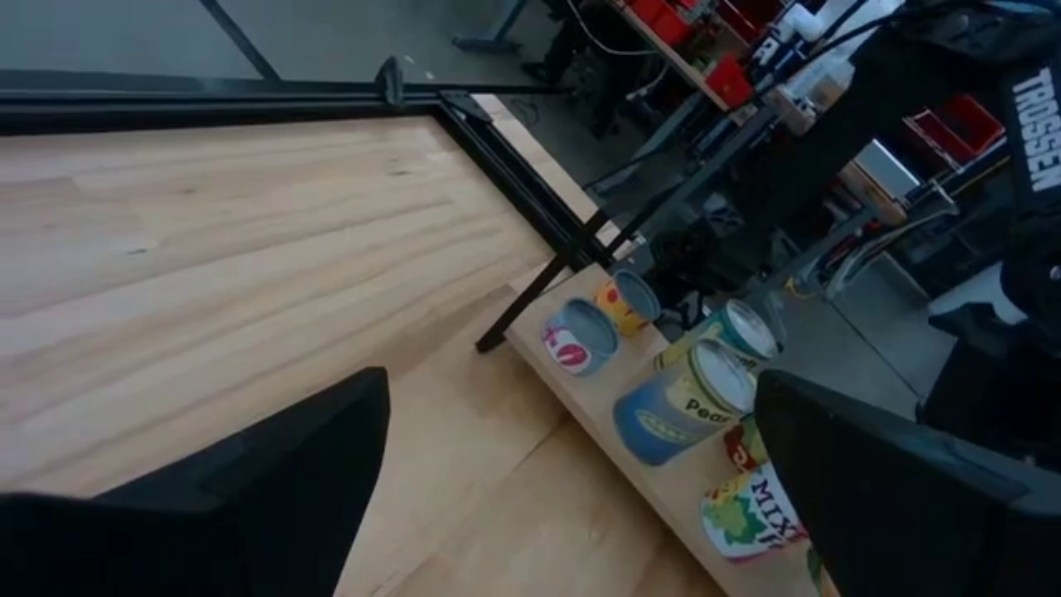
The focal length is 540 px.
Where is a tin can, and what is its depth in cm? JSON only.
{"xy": [581, 337], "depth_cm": 46.0}
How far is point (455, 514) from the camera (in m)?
0.375
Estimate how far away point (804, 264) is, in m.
2.932
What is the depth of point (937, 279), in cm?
461.3
